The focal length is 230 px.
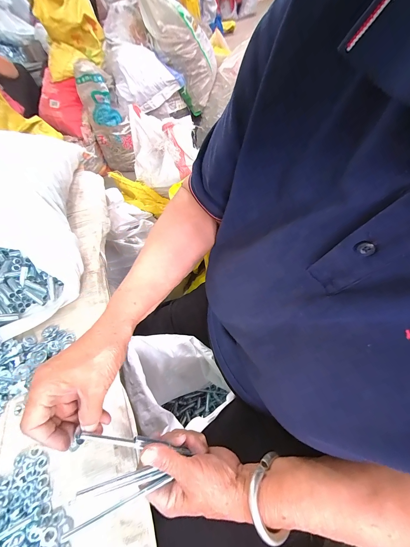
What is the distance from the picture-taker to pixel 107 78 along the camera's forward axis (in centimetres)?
125.6

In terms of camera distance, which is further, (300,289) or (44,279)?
(44,279)

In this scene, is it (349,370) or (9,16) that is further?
(9,16)

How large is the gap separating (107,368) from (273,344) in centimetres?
17.7

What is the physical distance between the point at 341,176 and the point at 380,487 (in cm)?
29.1

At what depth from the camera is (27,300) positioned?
0.427 metres

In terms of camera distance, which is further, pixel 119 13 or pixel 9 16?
pixel 9 16

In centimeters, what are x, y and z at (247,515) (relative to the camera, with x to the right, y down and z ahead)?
(4.6, 25.7, 24.9)

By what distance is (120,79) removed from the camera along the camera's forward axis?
1.307 meters

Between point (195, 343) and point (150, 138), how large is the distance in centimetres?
78.7

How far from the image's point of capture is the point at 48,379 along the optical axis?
0.731ft

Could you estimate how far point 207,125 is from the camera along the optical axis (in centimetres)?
142.7

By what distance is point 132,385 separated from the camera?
468mm

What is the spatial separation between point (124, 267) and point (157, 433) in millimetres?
489

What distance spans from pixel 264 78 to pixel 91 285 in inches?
16.18

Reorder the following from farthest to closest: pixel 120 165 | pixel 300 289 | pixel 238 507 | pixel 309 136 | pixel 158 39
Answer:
pixel 120 165 > pixel 158 39 > pixel 238 507 > pixel 300 289 > pixel 309 136

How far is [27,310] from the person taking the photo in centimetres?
42.6

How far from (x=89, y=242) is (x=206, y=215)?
0.320 meters

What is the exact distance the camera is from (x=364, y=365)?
7.35 inches

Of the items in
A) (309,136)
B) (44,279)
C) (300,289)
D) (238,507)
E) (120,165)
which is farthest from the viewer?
(120,165)

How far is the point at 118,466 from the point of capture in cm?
28.8

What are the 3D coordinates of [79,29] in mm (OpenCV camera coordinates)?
(-639, -1246, 1199)

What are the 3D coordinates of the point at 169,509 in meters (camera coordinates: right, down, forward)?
(-0.038, 0.254, 0.252)
